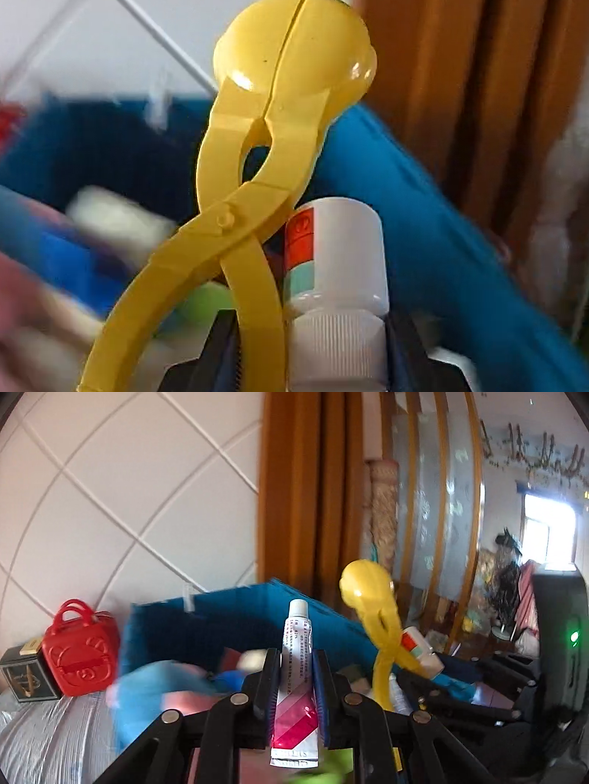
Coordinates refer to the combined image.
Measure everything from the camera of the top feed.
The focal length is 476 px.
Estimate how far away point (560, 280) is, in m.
1.098
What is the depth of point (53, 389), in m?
0.158
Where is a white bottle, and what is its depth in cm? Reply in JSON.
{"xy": [336, 289], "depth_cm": 10.8}
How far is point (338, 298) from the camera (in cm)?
10.7
